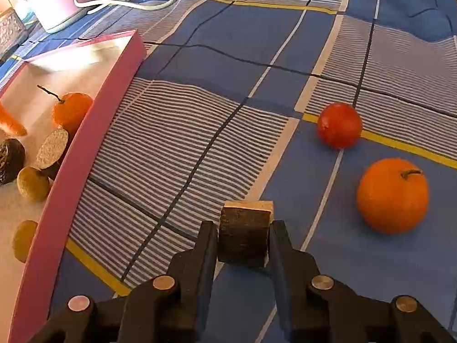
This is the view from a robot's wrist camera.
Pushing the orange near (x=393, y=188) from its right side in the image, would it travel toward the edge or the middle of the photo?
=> The middle.
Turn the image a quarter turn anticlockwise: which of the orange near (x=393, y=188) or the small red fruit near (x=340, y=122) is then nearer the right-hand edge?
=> The orange.
